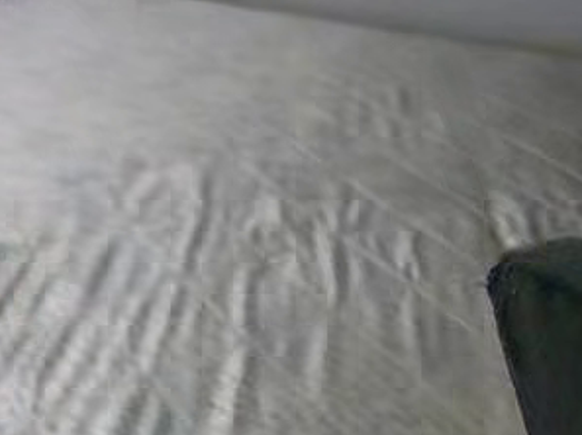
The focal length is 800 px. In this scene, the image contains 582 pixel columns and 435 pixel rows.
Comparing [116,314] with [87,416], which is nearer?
[87,416]

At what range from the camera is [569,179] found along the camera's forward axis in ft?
3.383

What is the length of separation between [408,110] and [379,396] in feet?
1.836

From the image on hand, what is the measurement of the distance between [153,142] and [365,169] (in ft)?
0.826

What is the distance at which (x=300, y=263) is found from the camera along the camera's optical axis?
0.788 m

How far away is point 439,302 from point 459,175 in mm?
259

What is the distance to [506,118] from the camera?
1.154m

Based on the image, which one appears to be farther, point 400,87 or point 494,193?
point 400,87

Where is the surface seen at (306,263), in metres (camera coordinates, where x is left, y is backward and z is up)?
(-0.013, -0.790, -0.045)

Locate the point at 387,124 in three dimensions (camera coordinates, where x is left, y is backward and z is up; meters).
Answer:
(-0.122, -1.081, 0.122)

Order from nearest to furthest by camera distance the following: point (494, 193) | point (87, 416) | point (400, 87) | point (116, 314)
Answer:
point (87, 416)
point (116, 314)
point (494, 193)
point (400, 87)

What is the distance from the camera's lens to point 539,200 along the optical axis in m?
0.973

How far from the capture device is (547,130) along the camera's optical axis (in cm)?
113.7

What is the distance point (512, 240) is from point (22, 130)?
0.561m

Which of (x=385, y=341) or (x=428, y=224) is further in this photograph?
(x=428, y=224)

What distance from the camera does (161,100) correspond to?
3.389 ft

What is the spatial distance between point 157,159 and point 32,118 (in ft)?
0.562

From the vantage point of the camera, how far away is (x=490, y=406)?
67.2 centimetres

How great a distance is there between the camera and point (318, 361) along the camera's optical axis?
0.674 m

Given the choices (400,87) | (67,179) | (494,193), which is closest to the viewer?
(67,179)

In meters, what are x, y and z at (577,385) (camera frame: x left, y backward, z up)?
(-0.030, -0.090, -0.018)

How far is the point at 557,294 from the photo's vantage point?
0.094 m

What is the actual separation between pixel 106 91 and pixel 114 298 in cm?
43.0
